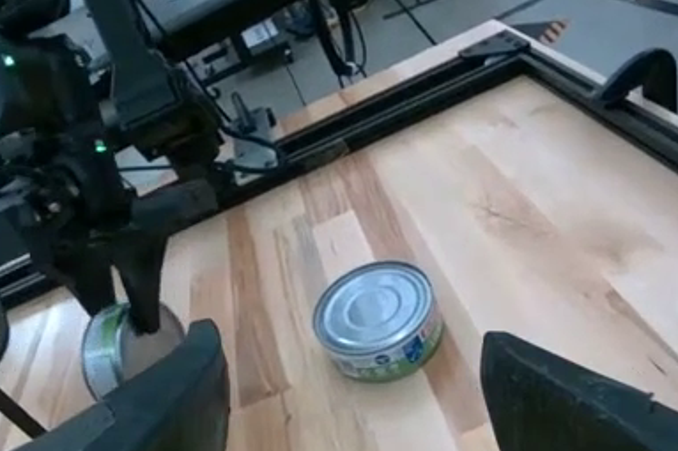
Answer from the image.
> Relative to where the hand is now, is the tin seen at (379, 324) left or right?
Right.
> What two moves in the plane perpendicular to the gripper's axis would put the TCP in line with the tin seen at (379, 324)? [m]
Right by 0.037 m / down by 0.119 m.
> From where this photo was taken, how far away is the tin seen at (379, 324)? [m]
0.379 m.
